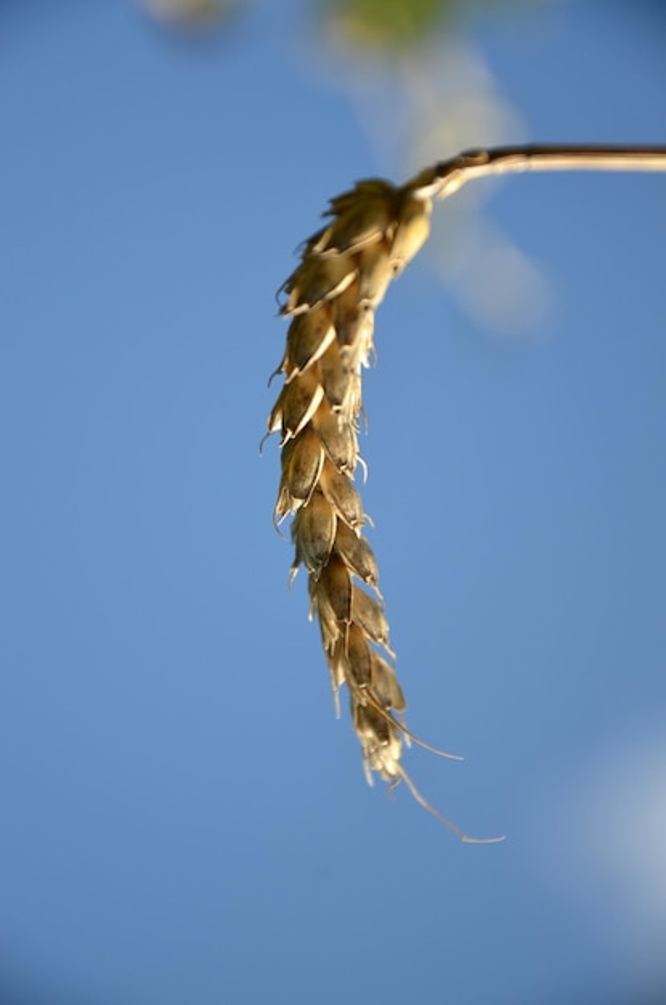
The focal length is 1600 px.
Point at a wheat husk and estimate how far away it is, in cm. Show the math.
Location: (336, 458)
Edges: (336, 198), (369, 781)
Apparent size = √((369 − 336)² + (781 − 198)²) = 584 px
Physical size ≈ 8.3 cm
Depth = focal length × physical size / apparent size = 1600 × 8.3 / 584 = 22.7 cm
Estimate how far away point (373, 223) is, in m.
0.210
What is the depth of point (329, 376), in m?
0.220
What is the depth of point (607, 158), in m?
0.196
